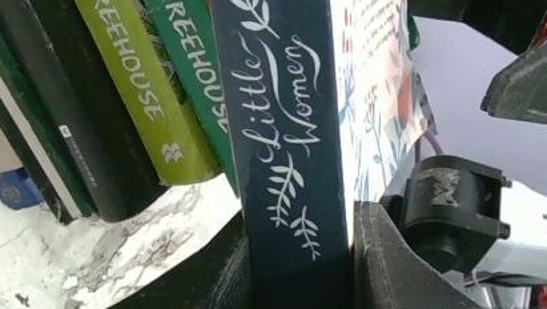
The distance from the camera to pixel column 533, row 4 exceeds that to pixel column 85, row 35 by 52 mm.
Pixel column 135, row 45 has a depth from the camera of 175 mm.
Along the camera's viewing axis, pixel column 265, row 219 is 111 mm out.
The distance from the camera to pixel column 168, row 129 is 185 mm.
The Euclidean distance from pixel column 85, row 35 to pixel column 11, row 60 measures 22 mm.
As the crow flies, pixel column 135, row 45 to pixel column 168, row 129 is 28 mm.
The z-distance from the camera to pixel column 423, row 211 is 425 mm.
